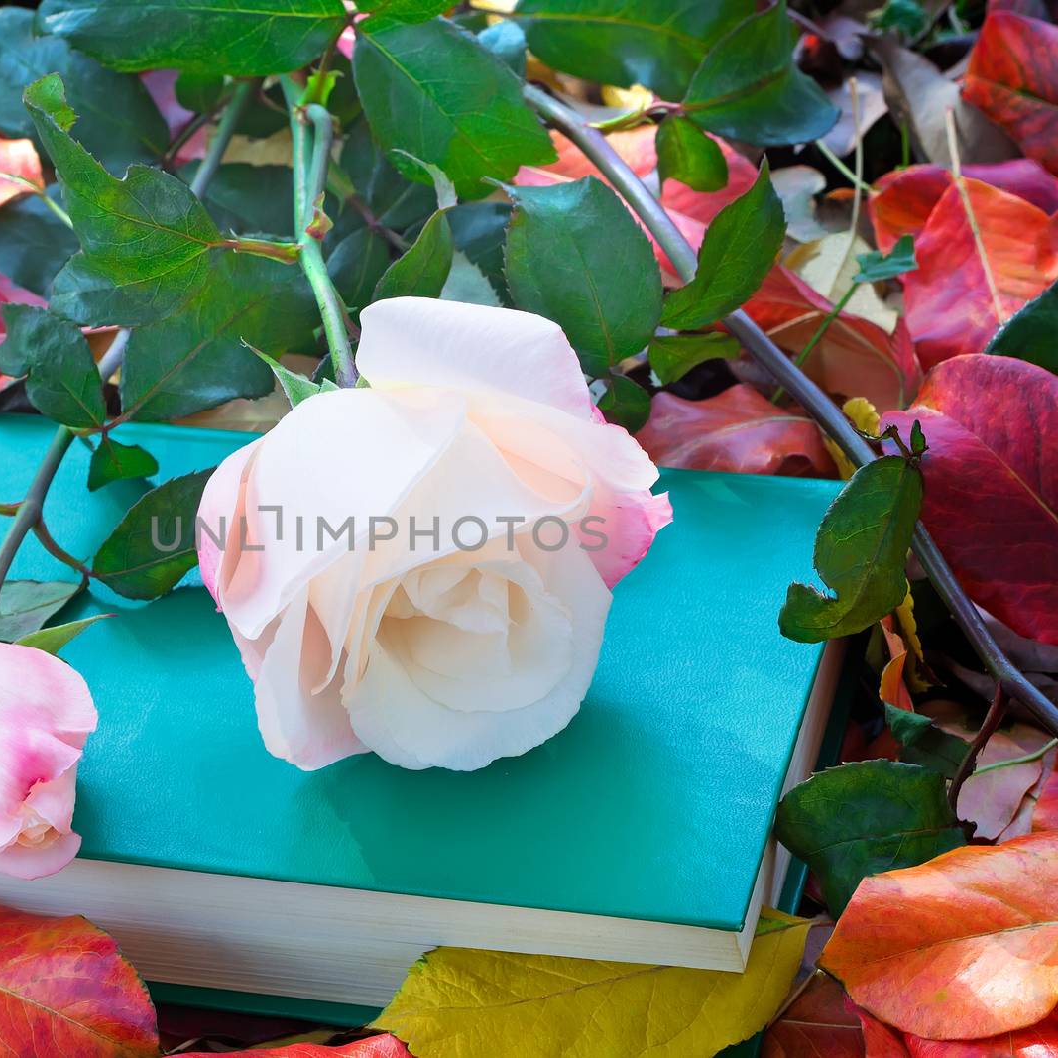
For this image, determine the depth of the pale pink rose seen at <417, 590>. Answer in cm.
Answer: 40.2 centimetres.
distance camera the rose stem seen at <63, 435>
Answer in cm.
Answer: 48.6 centimetres.
The turquoise book seen at <354, 820>: more than 30 centimetres from the lens or not? Answer yes or no.
Answer: Yes.
Which is the more faraway one, pixel <14, 34> or pixel <964, 494>?
Answer: Pixel <14, 34>.
From the camera's point of view, which is nearer: pixel <995, 114> or pixel <767, 659>?
Answer: Pixel <767, 659>.
